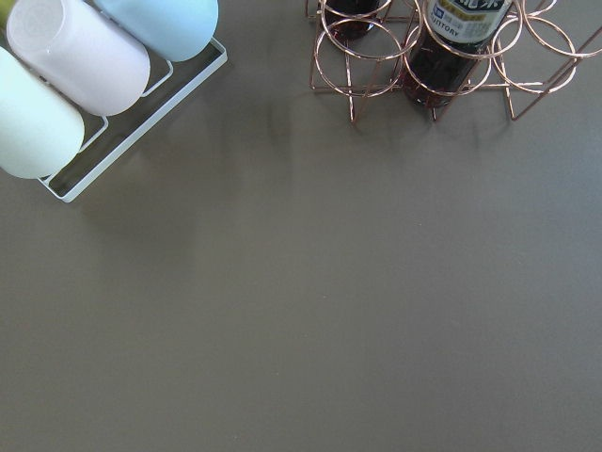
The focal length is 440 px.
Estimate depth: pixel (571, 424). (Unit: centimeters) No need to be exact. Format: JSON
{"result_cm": 41}

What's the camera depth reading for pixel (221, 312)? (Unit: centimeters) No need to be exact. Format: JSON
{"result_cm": 42}

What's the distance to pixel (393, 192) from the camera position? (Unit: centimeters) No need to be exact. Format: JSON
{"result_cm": 46}

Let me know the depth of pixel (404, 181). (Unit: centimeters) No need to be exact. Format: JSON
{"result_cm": 46}

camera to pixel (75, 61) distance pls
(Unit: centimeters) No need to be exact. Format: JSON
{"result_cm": 31}

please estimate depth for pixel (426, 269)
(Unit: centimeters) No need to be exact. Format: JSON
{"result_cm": 44}

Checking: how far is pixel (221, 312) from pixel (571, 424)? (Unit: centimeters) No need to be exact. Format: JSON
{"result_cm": 35}

